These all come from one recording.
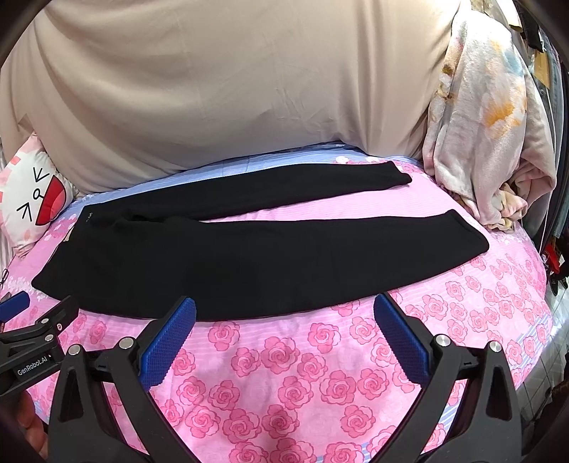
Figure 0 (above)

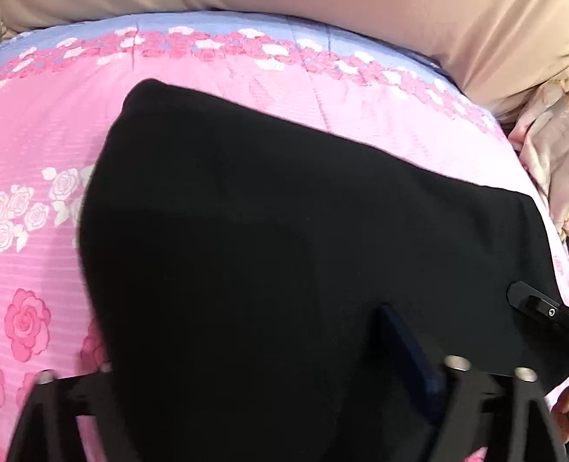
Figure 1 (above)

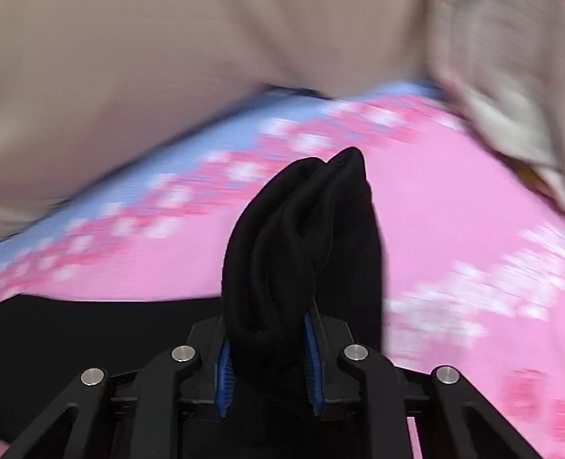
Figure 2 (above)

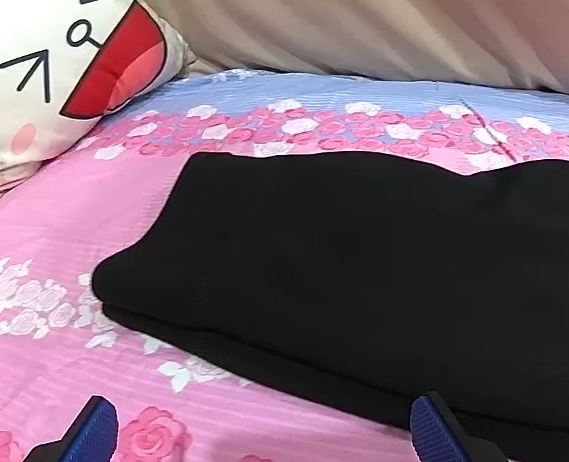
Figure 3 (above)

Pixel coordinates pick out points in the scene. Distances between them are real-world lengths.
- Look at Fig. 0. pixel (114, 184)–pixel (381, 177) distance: 77 cm
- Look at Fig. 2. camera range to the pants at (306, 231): 13 cm
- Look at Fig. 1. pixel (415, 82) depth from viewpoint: 38 cm
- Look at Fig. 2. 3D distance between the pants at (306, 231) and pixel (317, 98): 36 cm
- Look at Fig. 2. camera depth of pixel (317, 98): 42 cm
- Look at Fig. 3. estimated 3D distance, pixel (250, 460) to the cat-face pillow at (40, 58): 48 cm
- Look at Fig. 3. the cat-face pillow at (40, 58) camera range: 40 cm
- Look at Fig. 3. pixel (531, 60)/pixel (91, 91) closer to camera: pixel (531, 60)
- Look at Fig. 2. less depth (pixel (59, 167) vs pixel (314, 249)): pixel (314, 249)
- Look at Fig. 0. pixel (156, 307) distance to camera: 23 cm
